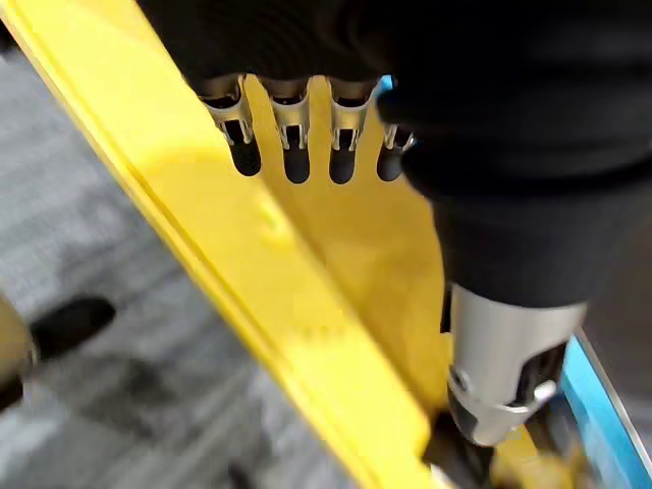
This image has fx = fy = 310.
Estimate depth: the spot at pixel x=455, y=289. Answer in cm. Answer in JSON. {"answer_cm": 6.0}
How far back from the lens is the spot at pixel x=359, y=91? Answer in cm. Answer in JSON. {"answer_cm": 11.1}
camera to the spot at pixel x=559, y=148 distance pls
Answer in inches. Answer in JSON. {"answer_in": 1.6}
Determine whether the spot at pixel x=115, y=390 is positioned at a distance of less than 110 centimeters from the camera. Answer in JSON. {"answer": true}
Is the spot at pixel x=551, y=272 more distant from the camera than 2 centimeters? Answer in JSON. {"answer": true}
